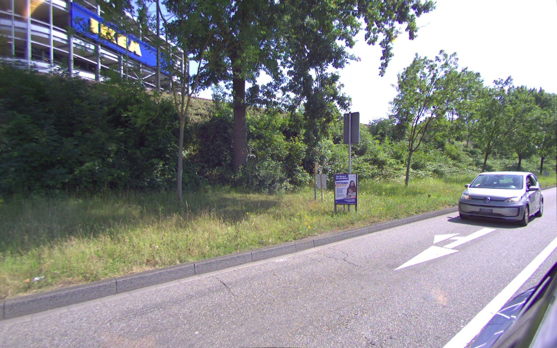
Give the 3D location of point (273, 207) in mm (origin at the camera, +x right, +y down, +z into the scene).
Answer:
(-38, 1103, 8932)

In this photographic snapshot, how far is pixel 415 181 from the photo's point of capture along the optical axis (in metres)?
19.9

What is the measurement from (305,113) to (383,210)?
3.96m

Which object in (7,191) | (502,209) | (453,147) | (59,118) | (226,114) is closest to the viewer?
(7,191)

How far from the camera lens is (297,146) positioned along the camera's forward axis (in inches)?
600

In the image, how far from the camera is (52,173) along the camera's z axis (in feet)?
24.7

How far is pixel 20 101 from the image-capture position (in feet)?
33.9

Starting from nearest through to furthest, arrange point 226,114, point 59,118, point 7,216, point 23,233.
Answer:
point 23,233
point 7,216
point 59,118
point 226,114

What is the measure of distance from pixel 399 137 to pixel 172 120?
2234 centimetres

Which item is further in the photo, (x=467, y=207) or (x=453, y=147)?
(x=453, y=147)

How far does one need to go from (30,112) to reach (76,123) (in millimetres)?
3463

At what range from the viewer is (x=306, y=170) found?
629 inches

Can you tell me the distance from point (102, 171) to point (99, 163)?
1559 millimetres

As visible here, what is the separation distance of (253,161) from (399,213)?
744cm

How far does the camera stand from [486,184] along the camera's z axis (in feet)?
33.0

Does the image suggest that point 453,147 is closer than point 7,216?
No

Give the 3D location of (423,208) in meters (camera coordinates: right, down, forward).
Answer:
(4.93, 1.22, 9.52)

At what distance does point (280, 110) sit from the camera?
44.8ft

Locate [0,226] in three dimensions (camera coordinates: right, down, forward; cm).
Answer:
(-521, 102, 548)

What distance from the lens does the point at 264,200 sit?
9.97 metres

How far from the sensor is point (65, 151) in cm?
832

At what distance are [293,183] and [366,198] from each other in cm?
455

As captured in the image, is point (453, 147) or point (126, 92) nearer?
point (126, 92)
